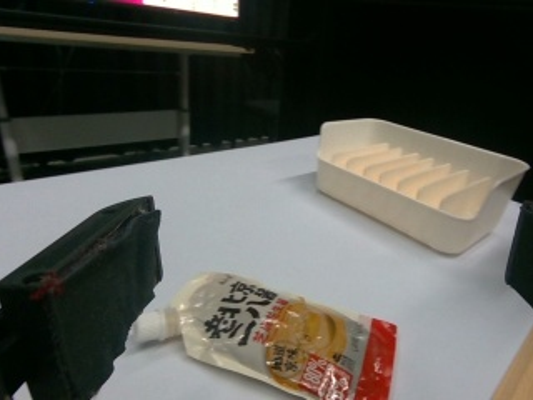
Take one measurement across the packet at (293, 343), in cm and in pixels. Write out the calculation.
Actual span ≈ 16.0 cm
Endpoints: (170, 305), (391, 374)
Span in the image = sqrt((391 - 170)^2 + (374 - 305)^2) = 232 px
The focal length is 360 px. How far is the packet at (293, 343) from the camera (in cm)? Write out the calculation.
Distance from the camera = focal length * actual span / span in the image = 360 * 16.0 / 232 = 24.8 cm
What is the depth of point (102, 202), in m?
0.41
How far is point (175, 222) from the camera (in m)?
0.39
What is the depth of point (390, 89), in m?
1.08
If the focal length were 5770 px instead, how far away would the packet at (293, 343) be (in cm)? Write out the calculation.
Distance from the camera = focal length * actual span / span in the image = 5770 * 16.0 / 232 = 397.9 cm
